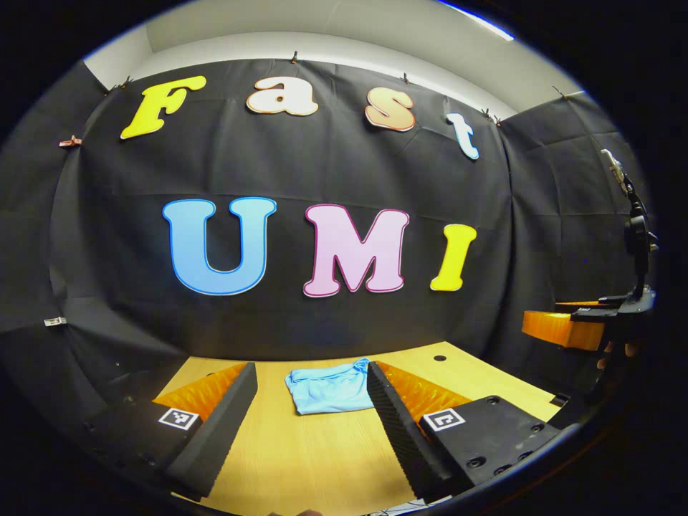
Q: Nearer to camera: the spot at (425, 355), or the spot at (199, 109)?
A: The spot at (199, 109).
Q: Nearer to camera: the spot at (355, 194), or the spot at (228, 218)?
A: The spot at (228, 218).
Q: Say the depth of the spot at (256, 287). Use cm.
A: Approx. 63.0 cm.
